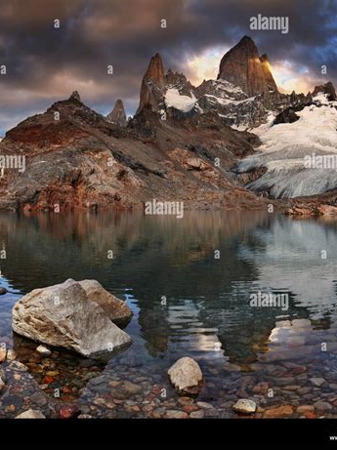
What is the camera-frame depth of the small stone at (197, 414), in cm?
1089.1
